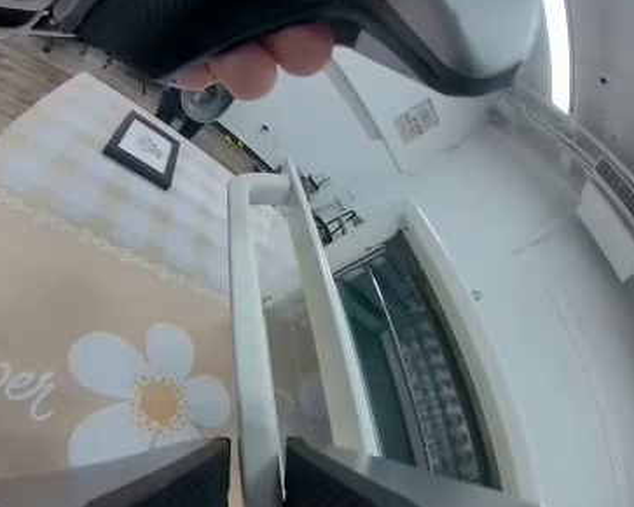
[request] The point at (191,170) vs the point at (399,142): is the first one farther from the camera?
a: No
b: Yes
[reply] a
[request] Let me know how far beyond the point at (77,460) the point at (467,158) sits along the viewing direction.
a: 601.5 centimetres
b: 186.7 centimetres
c: 335.1 centimetres
d: 1079.7 centimetres
[reply] c
[request] How far back from the lens is the point at (282,109)?
a: 292.0 centimetres
b: 200.3 centimetres
c: 425.6 centimetres
d: 137.4 centimetres
[reply] a
[request] Distance of the point at (77,460) relative to the point at (191,170)?
a: 98.8 centimetres
b: 23.3 centimetres
c: 11.3 centimetres
d: 47.9 centimetres
[reply] d
[request] Can you estimate how far the point at (399,142) is from the point at (467,158)?
a: 93.6 centimetres
b: 24.6 centimetres
c: 48.0 centimetres
d: 182.6 centimetres
[reply] a
